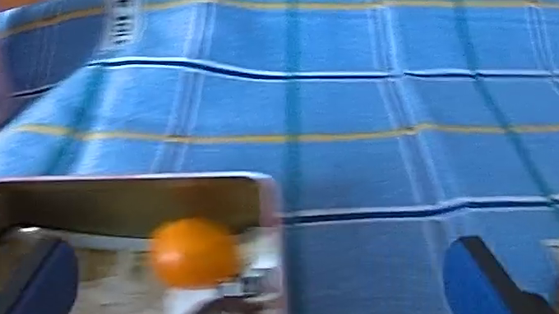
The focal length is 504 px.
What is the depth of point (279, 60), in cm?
40.9
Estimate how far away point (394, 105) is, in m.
0.355
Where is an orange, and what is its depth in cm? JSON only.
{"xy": [192, 250], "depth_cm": 21.2}
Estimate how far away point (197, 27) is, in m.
0.416
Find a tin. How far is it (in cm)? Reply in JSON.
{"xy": [116, 192], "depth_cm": 23.4}
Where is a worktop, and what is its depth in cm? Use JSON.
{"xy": [394, 78], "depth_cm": 38.7}
